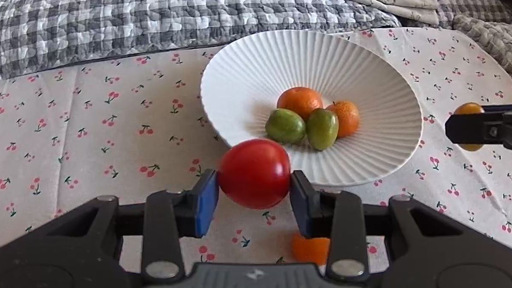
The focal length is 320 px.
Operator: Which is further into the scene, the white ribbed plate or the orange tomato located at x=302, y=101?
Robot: The white ribbed plate
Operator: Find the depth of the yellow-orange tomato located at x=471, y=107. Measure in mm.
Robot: 163mm
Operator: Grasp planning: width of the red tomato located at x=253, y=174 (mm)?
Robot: 34mm
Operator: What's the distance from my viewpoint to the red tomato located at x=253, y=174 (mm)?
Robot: 140mm
